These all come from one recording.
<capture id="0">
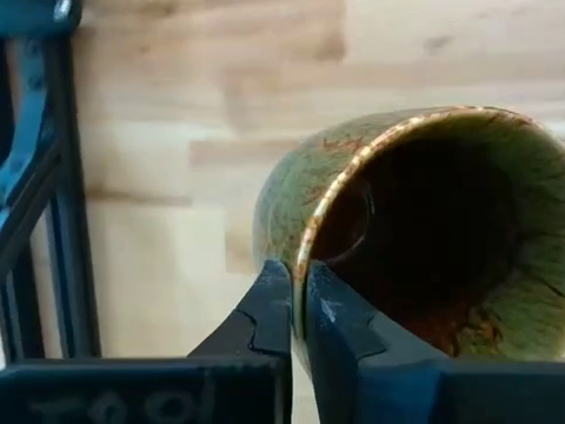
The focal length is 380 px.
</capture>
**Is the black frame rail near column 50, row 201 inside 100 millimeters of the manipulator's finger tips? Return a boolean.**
False

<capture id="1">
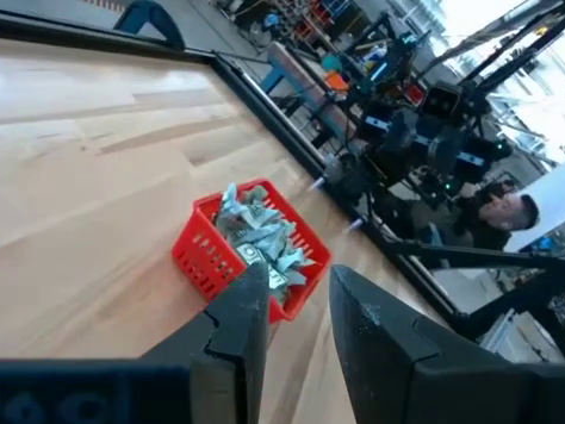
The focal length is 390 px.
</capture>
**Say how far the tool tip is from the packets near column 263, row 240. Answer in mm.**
About 217 millimeters straight-line.

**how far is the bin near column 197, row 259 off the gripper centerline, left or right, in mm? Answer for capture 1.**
Something like 67 millimeters to the left.

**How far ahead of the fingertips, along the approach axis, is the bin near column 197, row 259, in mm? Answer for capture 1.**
Around 178 millimeters forward.

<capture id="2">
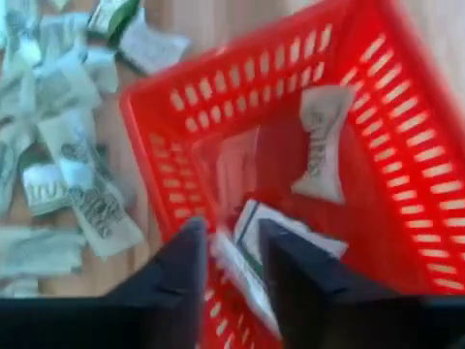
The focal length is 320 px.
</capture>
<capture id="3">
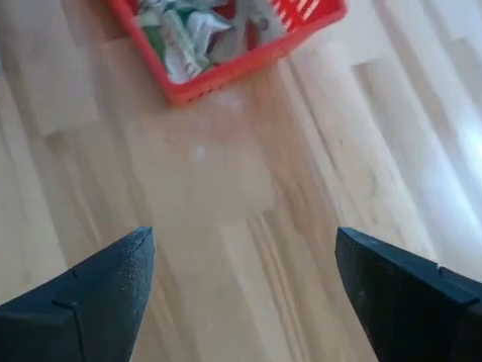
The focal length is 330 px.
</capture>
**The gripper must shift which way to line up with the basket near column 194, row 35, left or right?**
Going by the photo, left.

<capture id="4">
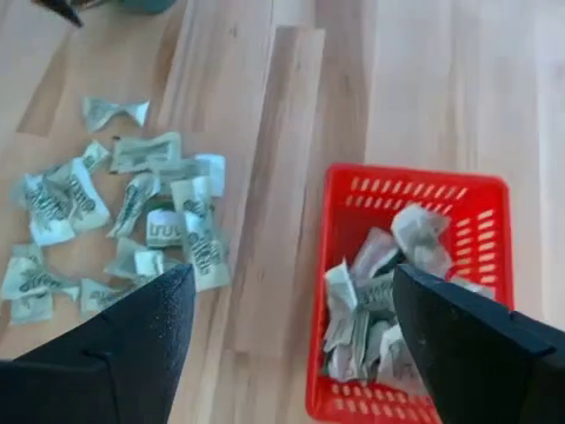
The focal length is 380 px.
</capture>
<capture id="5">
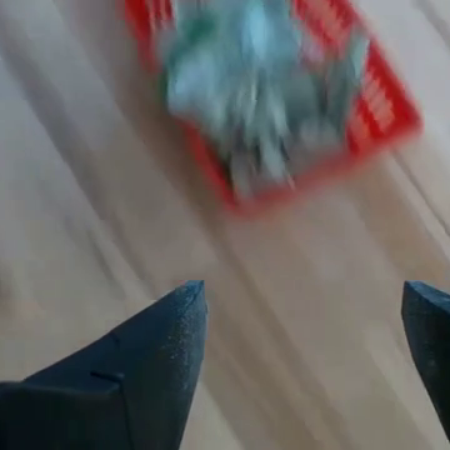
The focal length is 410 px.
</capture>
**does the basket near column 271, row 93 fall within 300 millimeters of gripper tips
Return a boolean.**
True

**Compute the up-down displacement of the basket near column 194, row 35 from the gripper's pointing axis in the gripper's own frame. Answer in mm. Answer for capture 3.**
Nudge it 69 millimeters up.

